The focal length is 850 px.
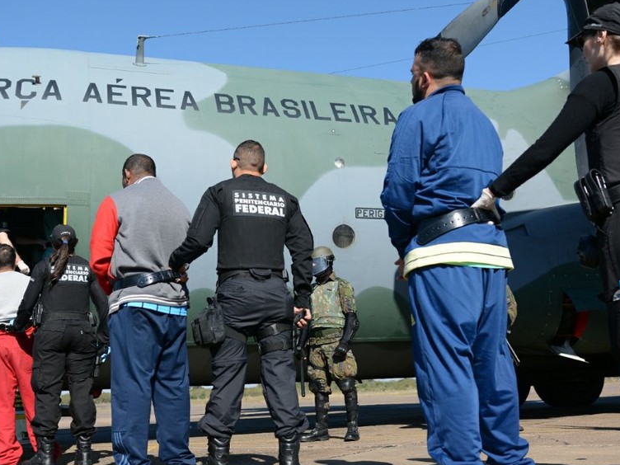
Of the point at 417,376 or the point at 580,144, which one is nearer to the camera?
the point at 417,376

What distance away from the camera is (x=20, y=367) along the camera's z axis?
284 inches

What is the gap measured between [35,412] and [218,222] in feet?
8.38

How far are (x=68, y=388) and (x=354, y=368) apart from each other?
9.36 feet

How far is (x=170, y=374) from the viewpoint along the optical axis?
582 cm

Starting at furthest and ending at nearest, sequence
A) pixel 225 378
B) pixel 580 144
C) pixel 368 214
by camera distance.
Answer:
1. pixel 368 214
2. pixel 580 144
3. pixel 225 378

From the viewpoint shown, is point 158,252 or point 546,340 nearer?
point 158,252

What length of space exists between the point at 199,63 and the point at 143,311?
15.4 feet

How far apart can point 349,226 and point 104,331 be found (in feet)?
11.7

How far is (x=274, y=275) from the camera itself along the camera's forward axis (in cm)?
572

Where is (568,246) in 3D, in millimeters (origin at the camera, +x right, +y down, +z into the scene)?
(2828, 157, 9418)

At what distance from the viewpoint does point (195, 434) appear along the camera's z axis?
33.3 feet

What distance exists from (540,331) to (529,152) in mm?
5792

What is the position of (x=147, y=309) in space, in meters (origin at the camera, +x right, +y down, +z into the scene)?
(-1.08, 0.51, 5.62)

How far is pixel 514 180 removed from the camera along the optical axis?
400 cm

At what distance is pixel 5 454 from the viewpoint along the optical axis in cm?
693

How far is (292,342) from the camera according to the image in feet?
18.7

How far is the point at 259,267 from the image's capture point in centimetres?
563

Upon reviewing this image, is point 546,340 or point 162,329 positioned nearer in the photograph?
point 162,329

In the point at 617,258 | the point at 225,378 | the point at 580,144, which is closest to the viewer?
the point at 617,258

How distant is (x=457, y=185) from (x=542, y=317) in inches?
220

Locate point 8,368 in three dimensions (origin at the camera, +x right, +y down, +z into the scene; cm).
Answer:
(-258, 116, 723)

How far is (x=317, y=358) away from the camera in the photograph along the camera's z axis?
876 cm
